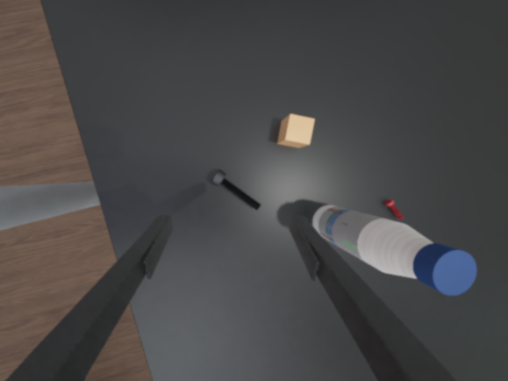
lateral correction for the bottle at (397, 248) (centimeters; positive means right)	13
viewer distance to the bolt at (229, 185) (centimeters)	24
move to the cube at (296, 131) in tool frame (centimeters; positive means right and down and forward)	(7, -4, 13)
the bolt at (394, 208) lateral displacement relative to the gripper (centimeters; positive means right)	22
required lateral move for the spot at (59, 59)	left
end effector lateral offset to the spot at (210, 334) (centimeters; count right as positive)	-3
the spot at (261, 367) distance (gripper tips) (centimeters)	28
